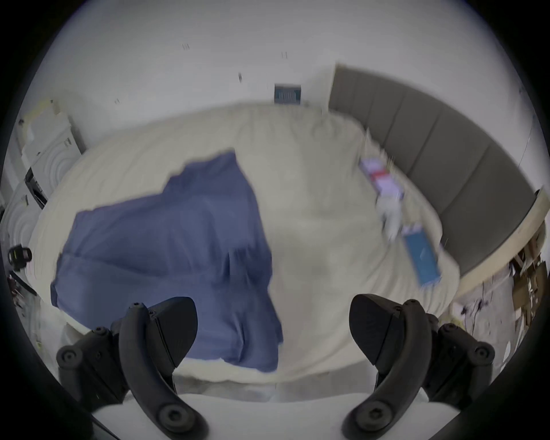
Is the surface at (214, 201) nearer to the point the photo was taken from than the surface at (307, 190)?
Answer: yes
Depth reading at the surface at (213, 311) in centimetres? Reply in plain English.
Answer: I'd say 21.5 cm.
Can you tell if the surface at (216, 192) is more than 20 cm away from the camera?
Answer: yes
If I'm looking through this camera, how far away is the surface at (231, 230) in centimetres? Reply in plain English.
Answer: About 29.8 cm from the camera.
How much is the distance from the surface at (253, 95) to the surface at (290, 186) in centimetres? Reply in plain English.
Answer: Best guess: 89.6 cm.
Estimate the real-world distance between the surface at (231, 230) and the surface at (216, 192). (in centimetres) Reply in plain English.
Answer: Estimated: 10.6 cm.
